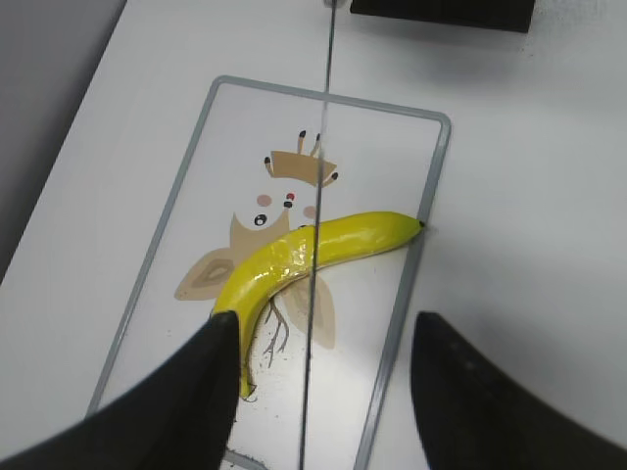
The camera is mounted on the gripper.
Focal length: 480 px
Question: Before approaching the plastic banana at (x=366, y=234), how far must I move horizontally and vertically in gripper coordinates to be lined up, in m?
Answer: right: 0.033, down: 0.059

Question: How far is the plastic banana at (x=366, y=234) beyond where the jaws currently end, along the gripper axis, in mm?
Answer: 222

